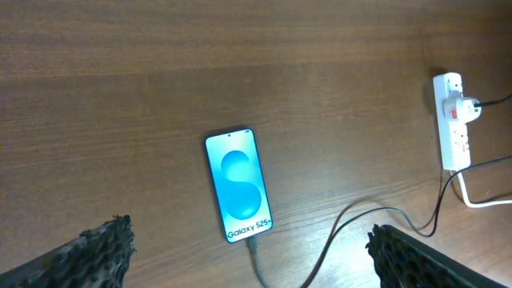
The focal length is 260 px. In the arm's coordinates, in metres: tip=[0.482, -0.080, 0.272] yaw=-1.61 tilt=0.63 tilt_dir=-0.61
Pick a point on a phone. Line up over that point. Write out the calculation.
Phone: pixel (232, 150)
Spot straight below the gripper: (179, 181)
Gap right in the picture ≈ 0.071 m
Gap up in the picture ≈ 0.043 m
Picture right, in the arm's axes = (cos(yaw), sin(yaw)) = (cos(-1.61), sin(-1.61)) = (-0.039, -0.999)
Picture up, in the arm's axes = (-sin(yaw), cos(yaw)) = (0.999, -0.039)
Move = gap right × picture right + gap up × picture up = 0.071 × (-0.039, -0.999) + 0.043 × (0.999, -0.039) = (0.040, -0.073) m
Target = tip + move = (0.482, -0.080) + (0.040, -0.073) = (0.522, -0.153) m
Length of the move = √(0.040² + (-0.073)²) = 0.083 m
Lined up already (within 0.02 m)? 0.083 ≥ 0.02, so no
